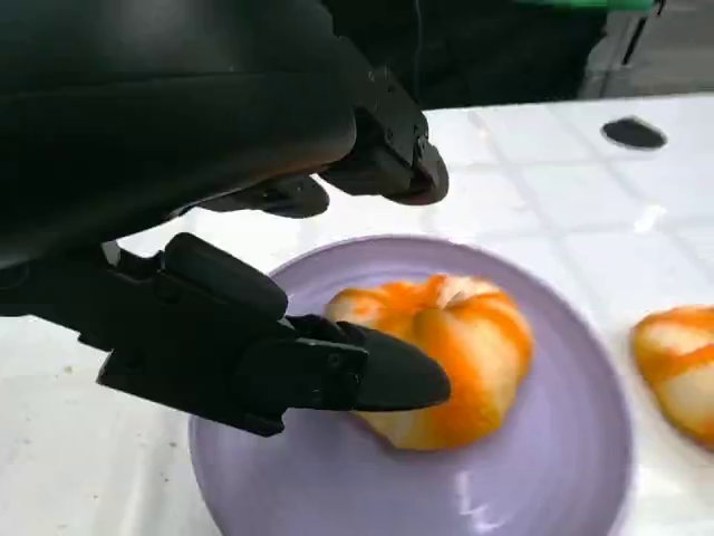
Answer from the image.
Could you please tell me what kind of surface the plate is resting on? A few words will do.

A white tiled surface

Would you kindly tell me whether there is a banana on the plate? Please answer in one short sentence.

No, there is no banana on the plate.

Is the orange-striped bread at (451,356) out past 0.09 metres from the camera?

yes

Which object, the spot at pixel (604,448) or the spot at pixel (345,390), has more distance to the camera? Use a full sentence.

Between the spot at pixel (345,390) and the spot at pixel (604,448), the one that lies farther from the camera is the spot at pixel (604,448).

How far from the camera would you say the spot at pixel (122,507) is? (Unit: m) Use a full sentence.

In this image, the depth of the spot at pixel (122,507) is roughly 0.190 metres.

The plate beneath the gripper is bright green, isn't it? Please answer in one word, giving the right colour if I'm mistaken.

Purple

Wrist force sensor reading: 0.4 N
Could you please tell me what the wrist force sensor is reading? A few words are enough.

It reads 0.4 N

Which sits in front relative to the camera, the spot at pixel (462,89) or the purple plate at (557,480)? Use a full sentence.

Measured from the camera, the closer of the spot at pixel (462,89) and the purple plate at (557,480) is the purple plate at (557,480).

